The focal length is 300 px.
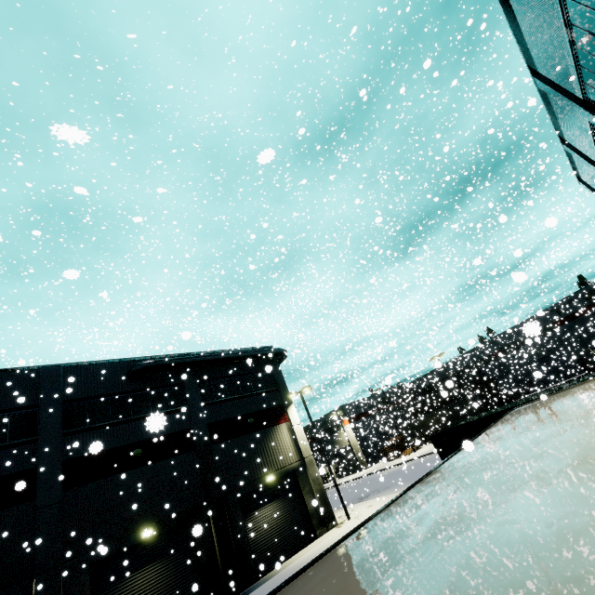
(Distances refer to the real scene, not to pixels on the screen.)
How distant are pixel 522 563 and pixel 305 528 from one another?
24734 mm

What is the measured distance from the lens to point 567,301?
4875 centimetres

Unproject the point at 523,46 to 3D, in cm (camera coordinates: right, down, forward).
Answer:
(913, -1011, 1200)

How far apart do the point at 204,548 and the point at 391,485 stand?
62.8ft

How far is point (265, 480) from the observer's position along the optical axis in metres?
21.1

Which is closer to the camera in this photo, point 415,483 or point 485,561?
point 485,561

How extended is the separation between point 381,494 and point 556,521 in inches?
1228

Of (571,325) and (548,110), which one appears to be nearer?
(548,110)

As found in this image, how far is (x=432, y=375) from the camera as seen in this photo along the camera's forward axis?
64688 mm

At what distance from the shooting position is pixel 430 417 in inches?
1955

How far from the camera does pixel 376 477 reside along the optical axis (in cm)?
3831

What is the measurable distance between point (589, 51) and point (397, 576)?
14968mm

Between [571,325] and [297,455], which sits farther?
[571,325]

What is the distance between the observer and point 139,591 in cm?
1484

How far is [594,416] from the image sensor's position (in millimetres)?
3283

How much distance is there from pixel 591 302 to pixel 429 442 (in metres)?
33.7

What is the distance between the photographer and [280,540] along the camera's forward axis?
64.5ft

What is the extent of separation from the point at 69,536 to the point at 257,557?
34.5 feet

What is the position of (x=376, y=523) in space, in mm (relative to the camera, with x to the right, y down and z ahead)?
(790, 2277, 2992)

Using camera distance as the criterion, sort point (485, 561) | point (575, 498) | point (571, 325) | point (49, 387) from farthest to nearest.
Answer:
point (571, 325)
point (49, 387)
point (575, 498)
point (485, 561)

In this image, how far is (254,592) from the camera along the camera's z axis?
15.7 metres

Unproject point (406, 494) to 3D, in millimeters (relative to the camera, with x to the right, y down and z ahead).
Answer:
(1328, 2391, 3617)

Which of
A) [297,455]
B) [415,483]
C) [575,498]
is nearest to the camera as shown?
[575,498]
